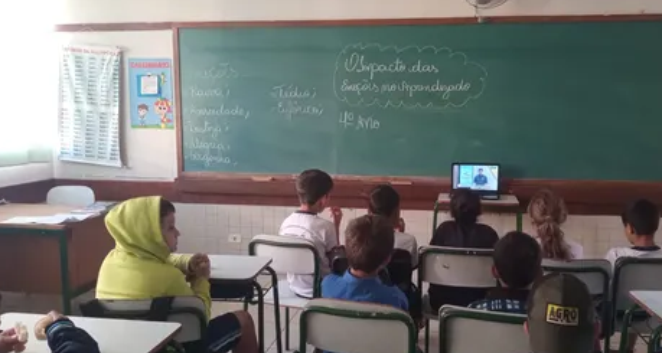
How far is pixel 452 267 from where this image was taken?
2.71 metres

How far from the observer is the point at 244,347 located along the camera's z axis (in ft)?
9.16

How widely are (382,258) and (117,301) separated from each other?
89cm

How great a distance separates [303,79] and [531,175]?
1780 mm

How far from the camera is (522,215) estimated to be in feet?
14.5

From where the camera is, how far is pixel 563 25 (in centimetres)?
427

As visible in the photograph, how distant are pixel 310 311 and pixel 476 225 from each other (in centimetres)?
133

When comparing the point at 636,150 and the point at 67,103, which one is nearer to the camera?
the point at 636,150

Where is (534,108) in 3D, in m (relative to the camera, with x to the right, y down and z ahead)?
(1.43, -0.47, 4.40)

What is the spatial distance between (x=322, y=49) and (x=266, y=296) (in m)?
2.13

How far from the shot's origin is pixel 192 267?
2497mm

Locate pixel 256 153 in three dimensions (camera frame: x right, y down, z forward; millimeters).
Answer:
(-557, -172, 4837)

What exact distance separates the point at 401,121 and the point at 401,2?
0.84m

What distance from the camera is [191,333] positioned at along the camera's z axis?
2146mm

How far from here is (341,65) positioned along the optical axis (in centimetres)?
463

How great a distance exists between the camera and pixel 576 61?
14.1ft

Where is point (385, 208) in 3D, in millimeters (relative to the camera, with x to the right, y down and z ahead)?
(279, 160, 3194)

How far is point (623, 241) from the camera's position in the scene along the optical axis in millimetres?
4289

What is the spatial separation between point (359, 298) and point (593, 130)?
2.83 meters

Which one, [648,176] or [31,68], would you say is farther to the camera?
[31,68]

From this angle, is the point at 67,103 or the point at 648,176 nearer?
the point at 648,176
